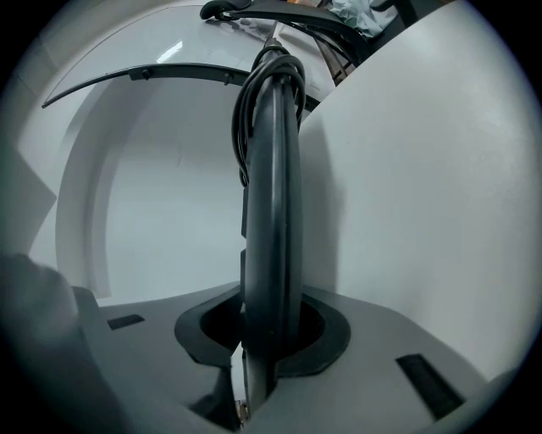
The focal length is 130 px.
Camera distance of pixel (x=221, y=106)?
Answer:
~45.1 centimeters
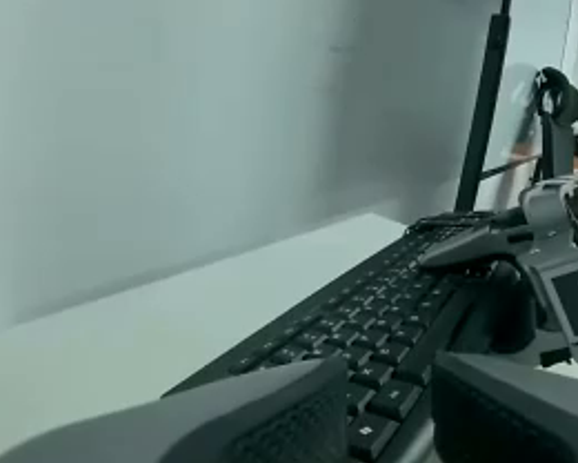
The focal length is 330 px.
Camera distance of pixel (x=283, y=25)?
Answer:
~52.1 centimeters
